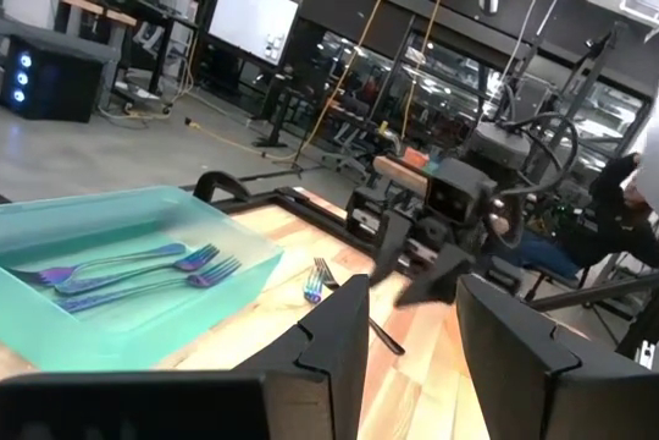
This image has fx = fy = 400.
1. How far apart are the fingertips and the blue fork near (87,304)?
It measures 0.372 m.
